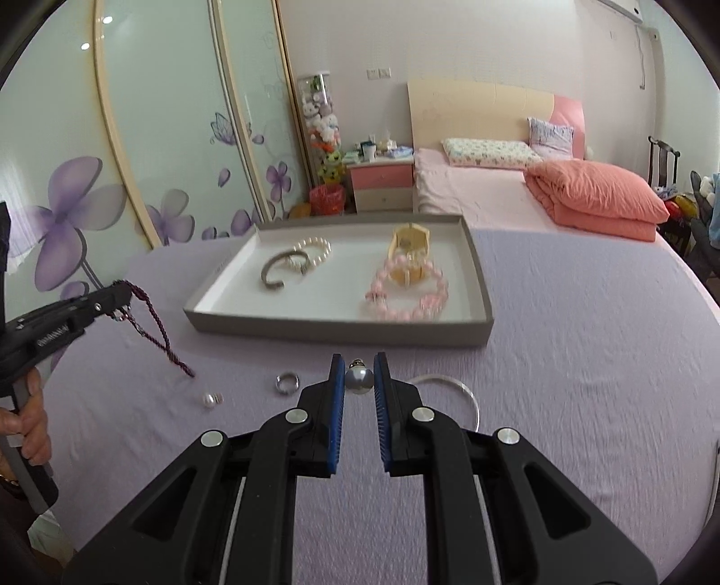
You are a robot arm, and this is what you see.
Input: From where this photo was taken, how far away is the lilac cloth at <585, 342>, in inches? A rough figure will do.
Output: around 8 in
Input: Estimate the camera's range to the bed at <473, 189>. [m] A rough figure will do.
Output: around 1.26 m
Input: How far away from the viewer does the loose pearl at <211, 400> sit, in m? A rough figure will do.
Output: around 0.21 m
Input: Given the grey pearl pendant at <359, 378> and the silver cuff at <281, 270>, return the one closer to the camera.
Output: the grey pearl pendant
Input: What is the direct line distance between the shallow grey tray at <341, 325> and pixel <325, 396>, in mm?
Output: around 147 mm
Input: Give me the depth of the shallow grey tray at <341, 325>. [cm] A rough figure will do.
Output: around 24 cm
